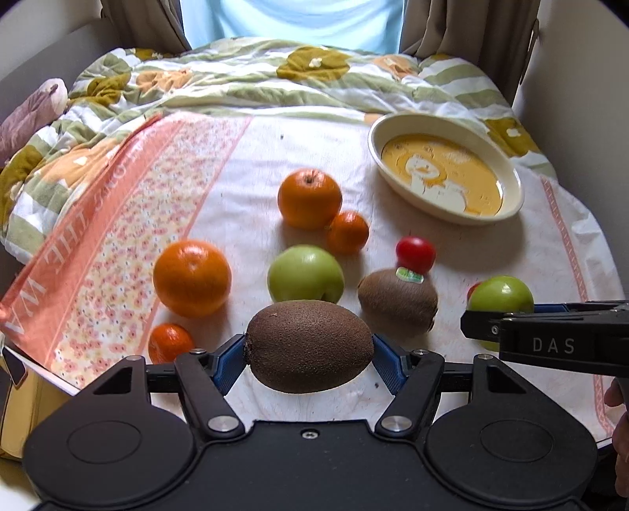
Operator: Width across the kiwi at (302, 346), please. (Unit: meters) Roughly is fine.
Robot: 0.06 meters
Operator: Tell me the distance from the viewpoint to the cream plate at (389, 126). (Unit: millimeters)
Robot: 336 millimeters
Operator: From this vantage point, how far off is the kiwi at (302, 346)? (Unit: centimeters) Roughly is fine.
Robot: 13 centimeters
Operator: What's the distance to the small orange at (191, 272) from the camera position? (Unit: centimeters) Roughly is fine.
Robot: 19 centimeters
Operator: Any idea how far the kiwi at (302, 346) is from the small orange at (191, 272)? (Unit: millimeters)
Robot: 111 millimeters
